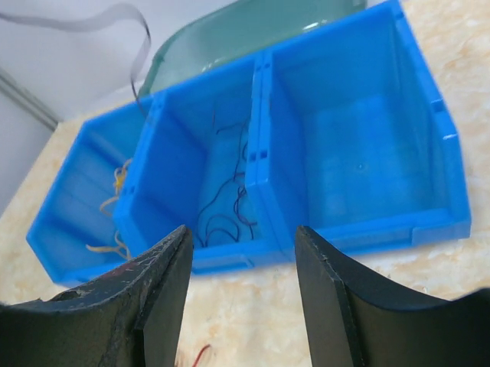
Prompt: My fingers vs the blue bin at (360, 177): how far apart, left to right? No need to be exact.
Response: For the blue bin at (360, 177): 123 millimetres to the right.

Prompt: Give the along-axis distance from the fingertip plane to the blue bin at (360, 177). No need to be exact.
Response: 164 millimetres more.

